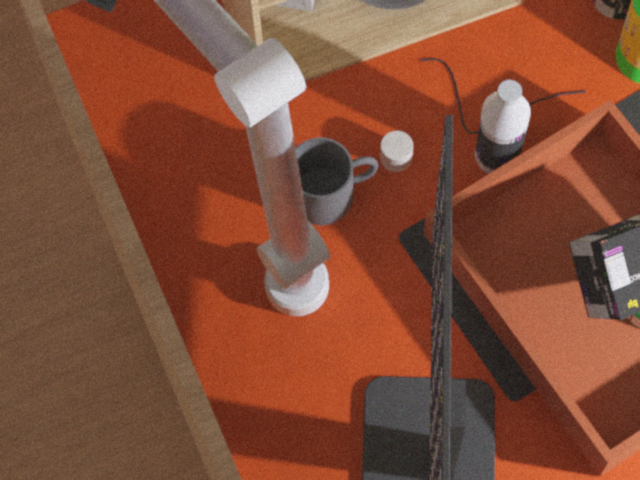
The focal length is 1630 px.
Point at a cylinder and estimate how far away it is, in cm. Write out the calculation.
Pixel: (396, 151)
Endpoints: (397, 131), (397, 171)
Apparent size = 171 − 131 = 40 px
Physical size ≈ 5.5 cm
Depth = focal length × physical size ÷ apparent size = 1630 × 5.5 ÷ 40 = 224.1 cm
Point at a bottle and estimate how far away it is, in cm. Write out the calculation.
Pixel: (502, 127)
Endpoints: (480, 123), (525, 131)
Apparent size = √((525 − 480)² + (131 − 123)²) = 46 px
Physical size ≈ 5.8 cm
Depth = focal length × physical size ÷ apparent size = 1630 × 5.8 ÷ 46 = 205.5 cm
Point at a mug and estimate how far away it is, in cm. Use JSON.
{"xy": [328, 178], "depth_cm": 224.5}
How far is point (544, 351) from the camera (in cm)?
214.8
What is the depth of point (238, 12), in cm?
221.1
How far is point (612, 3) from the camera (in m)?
2.29
